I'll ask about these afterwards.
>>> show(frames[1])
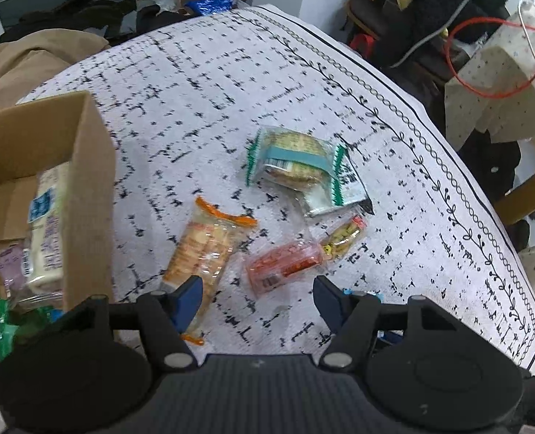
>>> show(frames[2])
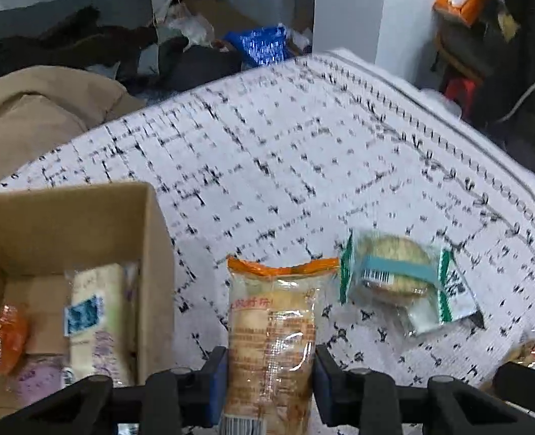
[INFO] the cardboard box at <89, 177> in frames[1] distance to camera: 0.151 m
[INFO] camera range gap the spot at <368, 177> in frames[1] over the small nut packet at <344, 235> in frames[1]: 0.053 m
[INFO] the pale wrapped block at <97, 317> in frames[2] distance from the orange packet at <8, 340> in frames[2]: 0.075 m
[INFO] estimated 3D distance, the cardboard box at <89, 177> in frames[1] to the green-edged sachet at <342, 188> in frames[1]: 0.192 m
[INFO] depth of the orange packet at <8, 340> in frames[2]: 0.209 m
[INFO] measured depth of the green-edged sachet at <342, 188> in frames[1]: 0.220 m
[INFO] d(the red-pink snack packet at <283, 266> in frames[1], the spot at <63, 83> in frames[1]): 0.372 m
